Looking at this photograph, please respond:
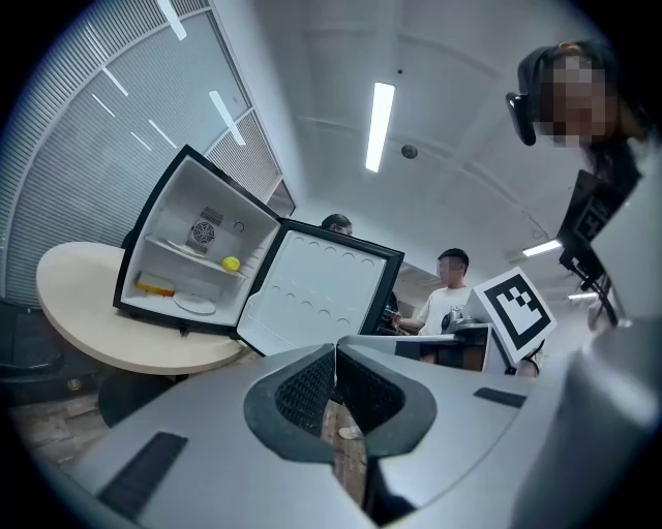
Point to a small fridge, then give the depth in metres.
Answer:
(222, 208), 0.522 metres

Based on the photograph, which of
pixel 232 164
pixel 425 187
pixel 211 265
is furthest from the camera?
pixel 425 187

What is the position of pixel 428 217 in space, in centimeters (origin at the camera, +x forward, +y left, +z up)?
(276.3, -190.6, 95.9)

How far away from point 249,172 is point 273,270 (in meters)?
1.742

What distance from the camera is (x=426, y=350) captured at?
0.311ft

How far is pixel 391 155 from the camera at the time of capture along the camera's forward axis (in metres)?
2.266

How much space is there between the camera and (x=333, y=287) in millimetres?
429

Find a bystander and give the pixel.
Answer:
(447, 294)

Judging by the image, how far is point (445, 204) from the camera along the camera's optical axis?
2.660 m

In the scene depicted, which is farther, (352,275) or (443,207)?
(443,207)

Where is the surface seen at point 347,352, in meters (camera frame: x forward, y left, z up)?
(0.091, -0.009, -0.055)

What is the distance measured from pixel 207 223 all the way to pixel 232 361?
49.3cm

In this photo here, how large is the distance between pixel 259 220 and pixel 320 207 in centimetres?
277.5

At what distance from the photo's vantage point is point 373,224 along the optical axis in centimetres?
295.2

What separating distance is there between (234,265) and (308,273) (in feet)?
0.801

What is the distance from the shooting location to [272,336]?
417 millimetres

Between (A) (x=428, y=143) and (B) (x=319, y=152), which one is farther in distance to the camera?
(B) (x=319, y=152)

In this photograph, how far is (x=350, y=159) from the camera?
2.586m

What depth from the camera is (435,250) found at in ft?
8.854
